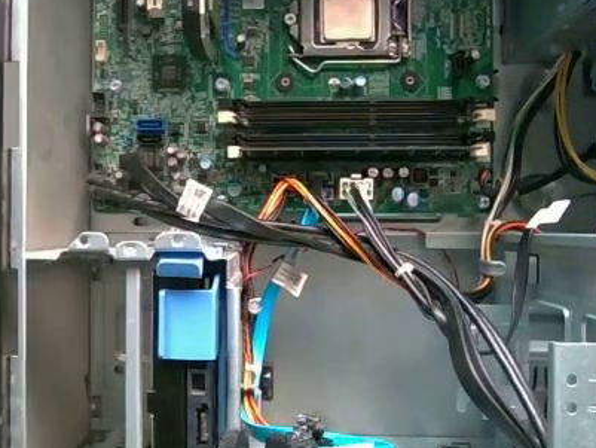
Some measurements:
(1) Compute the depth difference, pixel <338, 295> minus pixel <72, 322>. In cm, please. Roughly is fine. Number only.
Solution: 5
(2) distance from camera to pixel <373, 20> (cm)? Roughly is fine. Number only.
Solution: 36
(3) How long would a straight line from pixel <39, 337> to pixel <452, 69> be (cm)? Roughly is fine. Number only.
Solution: 28
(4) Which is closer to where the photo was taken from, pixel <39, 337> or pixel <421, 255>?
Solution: pixel <39, 337>
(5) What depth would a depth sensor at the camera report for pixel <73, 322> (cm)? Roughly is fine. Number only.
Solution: 33
